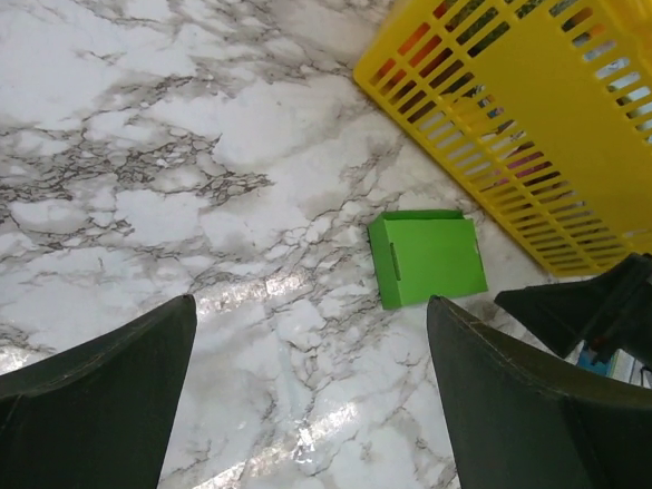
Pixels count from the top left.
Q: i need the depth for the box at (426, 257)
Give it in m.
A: Close to 0.413 m.
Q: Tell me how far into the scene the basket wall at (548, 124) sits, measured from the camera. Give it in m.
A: I'd estimate 0.396 m.
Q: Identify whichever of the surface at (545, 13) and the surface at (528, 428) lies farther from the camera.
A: The surface at (545, 13) is the farther one.
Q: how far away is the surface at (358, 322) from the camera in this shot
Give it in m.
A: About 0.380 m from the camera.
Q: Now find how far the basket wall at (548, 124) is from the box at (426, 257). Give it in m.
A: It comes to 0.164 m.
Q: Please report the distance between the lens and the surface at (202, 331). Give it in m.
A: The camera is 0.303 m from the surface at (202, 331).
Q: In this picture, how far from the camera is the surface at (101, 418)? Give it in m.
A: I'd estimate 0.088 m.
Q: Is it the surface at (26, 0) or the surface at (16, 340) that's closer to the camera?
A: Going with the surface at (16, 340).
